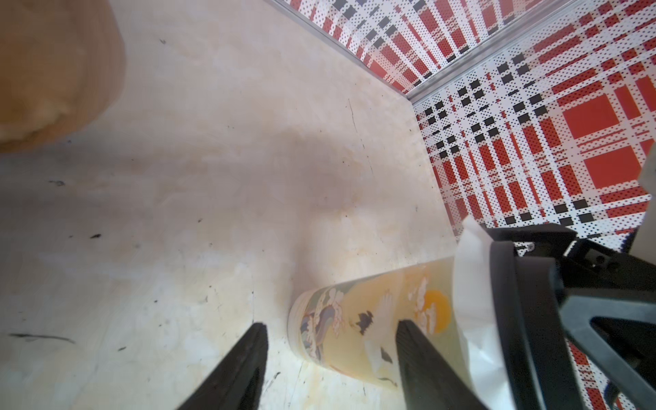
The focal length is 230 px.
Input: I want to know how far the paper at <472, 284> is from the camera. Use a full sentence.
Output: In this image, the depth of the paper at <472, 284> is roughly 4.1 inches.
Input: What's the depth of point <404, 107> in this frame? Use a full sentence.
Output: Point <404, 107> has a depth from the camera of 25.7 inches.
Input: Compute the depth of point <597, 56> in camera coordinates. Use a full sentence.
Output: Point <597, 56> has a depth from the camera of 20.4 inches.
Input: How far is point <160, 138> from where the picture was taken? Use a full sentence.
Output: Point <160, 138> appears at a camera distance of 7.1 inches.
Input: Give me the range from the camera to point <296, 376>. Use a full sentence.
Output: Seen from the camera, point <296, 376> lies at a depth of 8.0 inches.
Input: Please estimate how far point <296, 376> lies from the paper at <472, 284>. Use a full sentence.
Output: The distance of point <296, 376> from the paper at <472, 284> is about 6.9 inches.
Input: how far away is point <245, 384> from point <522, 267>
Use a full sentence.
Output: The segment joining point <522, 267> and point <245, 384> has a length of 4.8 inches.
